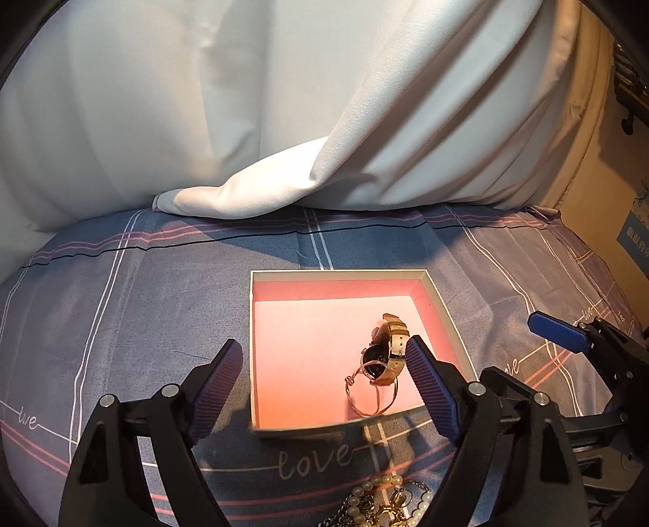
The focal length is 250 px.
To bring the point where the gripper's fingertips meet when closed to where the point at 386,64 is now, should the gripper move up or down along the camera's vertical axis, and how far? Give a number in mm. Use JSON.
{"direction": "up", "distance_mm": 191}

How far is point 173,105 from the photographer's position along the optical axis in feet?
0.699

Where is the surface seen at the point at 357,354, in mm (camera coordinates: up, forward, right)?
(-82, 243, 34)

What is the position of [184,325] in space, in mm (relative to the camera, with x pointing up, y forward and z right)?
(-55, 231, -149)

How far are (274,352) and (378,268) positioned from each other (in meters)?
0.177

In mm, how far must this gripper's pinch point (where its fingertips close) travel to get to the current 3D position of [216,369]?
61

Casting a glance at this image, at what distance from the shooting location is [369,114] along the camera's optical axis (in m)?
0.166

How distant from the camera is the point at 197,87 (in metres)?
0.221

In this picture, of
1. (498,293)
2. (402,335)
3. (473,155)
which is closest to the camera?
(402,335)

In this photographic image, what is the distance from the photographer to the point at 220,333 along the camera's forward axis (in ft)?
0.762

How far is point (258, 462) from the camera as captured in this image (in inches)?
6.00

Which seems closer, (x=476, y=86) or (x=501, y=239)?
(x=476, y=86)

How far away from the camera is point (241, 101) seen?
10.39 inches

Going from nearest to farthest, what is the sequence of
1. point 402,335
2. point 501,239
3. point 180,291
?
point 402,335 → point 180,291 → point 501,239

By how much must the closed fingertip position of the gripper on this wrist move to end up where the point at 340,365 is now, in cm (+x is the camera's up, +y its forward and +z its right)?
(-5.5, 10.1, 1.5)

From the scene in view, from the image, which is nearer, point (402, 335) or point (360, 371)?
point (402, 335)

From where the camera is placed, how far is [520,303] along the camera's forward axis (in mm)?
299

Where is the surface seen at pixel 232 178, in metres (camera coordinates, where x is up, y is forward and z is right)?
(0.119, 0.282, -0.115)

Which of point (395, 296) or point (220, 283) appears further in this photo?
point (395, 296)

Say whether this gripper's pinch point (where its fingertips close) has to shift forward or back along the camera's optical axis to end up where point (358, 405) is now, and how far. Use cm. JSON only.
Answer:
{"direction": "forward", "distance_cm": 7.4}

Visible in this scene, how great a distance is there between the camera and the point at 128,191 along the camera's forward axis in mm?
300

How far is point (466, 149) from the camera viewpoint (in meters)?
0.281

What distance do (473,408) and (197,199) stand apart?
13.74 inches

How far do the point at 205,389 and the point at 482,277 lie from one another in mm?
396

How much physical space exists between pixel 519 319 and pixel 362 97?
0.356 m

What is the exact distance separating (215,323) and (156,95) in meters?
0.279

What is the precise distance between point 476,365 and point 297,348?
206 mm
